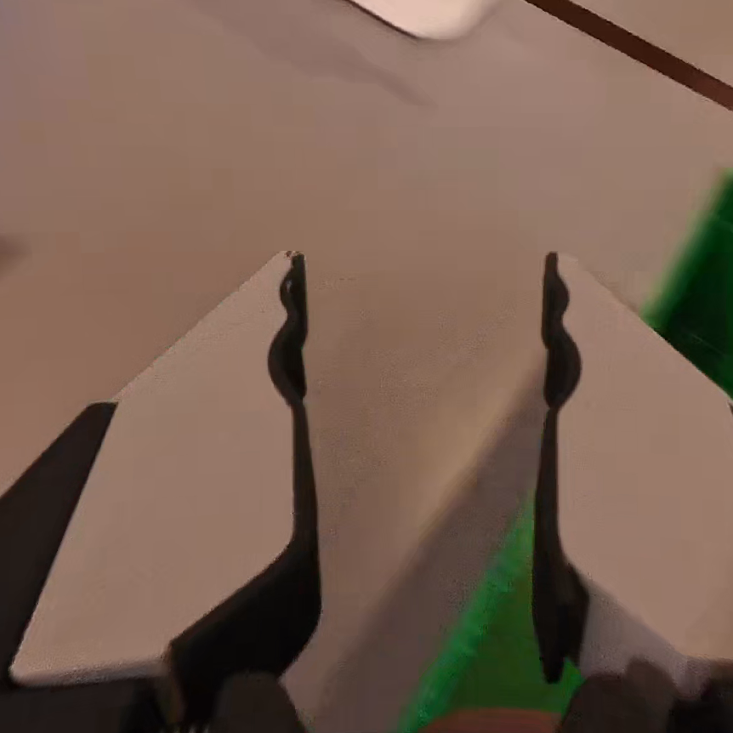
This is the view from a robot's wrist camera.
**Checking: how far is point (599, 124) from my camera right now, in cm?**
40.1 centimetres

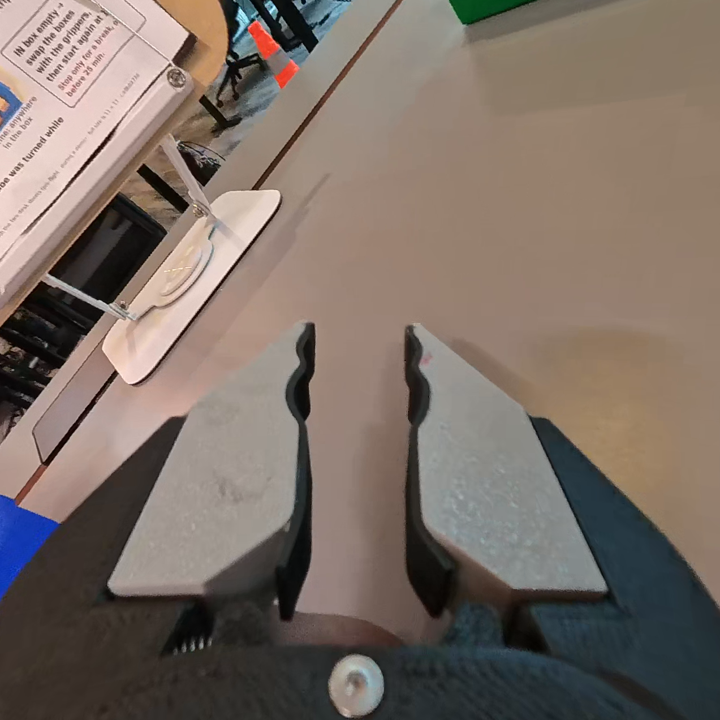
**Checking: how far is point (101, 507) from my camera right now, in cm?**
7.4 centimetres

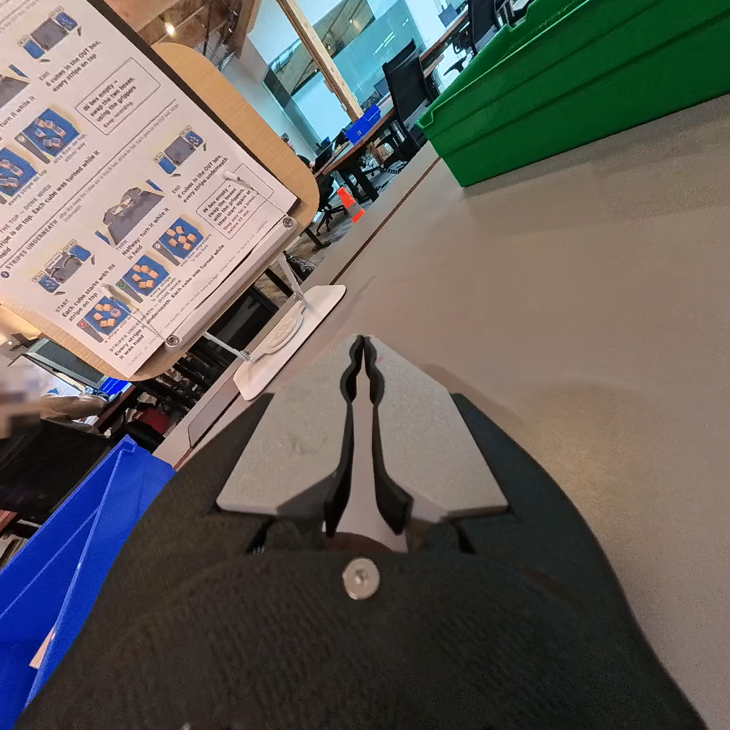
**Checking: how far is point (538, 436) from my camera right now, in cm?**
15.5 centimetres

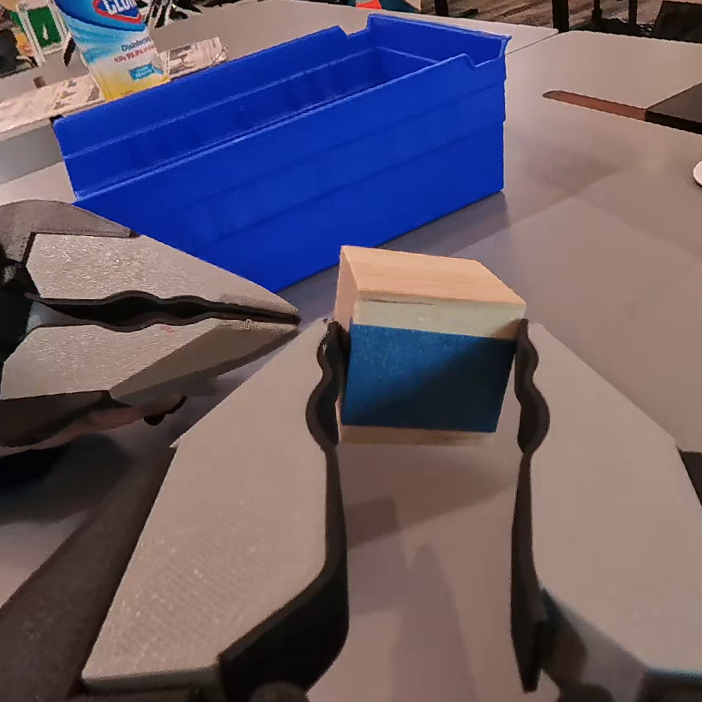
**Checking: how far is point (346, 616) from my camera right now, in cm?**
7.8 centimetres

